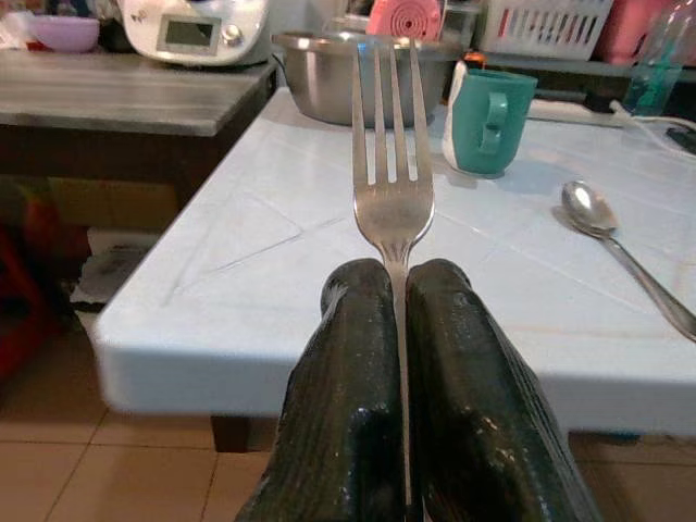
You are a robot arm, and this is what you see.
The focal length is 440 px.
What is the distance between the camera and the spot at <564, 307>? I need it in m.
0.256 m
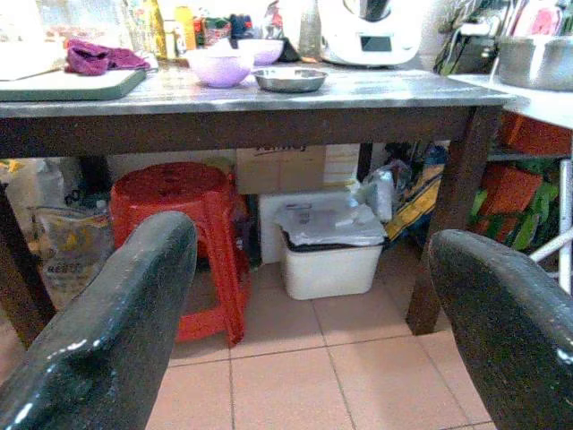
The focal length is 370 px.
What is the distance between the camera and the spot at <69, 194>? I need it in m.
1.179 m
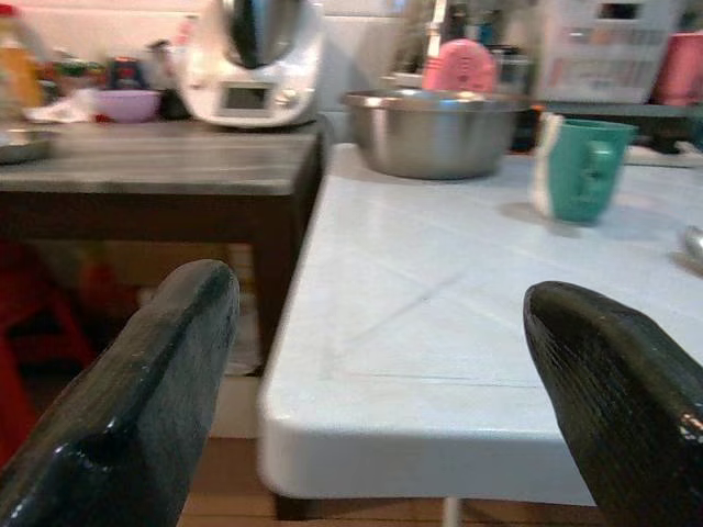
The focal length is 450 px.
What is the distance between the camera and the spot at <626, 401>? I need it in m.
0.067 m
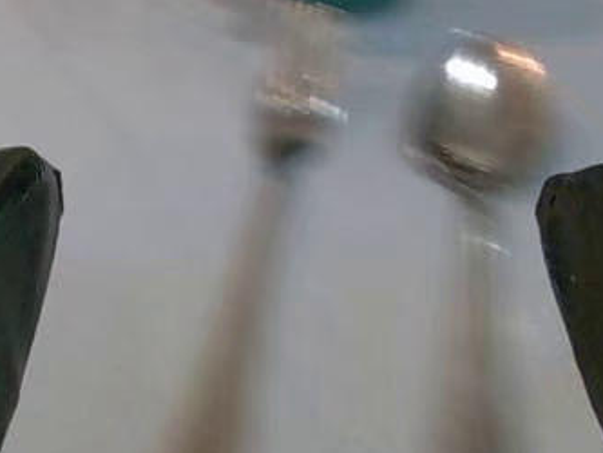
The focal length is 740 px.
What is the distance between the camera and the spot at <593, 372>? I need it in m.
0.096 m
